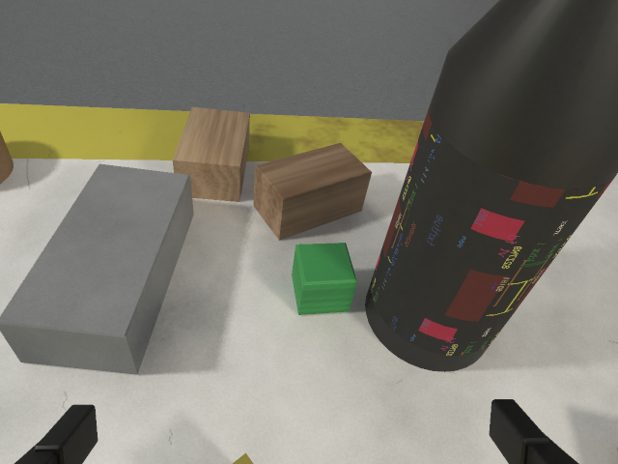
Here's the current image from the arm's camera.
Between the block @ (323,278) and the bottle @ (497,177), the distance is 98 millimetres.
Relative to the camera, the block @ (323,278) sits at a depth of 213 millimetres.
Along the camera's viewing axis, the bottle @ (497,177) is 139 millimetres out.
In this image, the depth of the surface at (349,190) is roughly 269 millimetres.
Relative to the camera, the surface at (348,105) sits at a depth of 2313 millimetres.
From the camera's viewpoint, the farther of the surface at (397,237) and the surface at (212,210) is the surface at (212,210).
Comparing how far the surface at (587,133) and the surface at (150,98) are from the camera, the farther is the surface at (150,98).
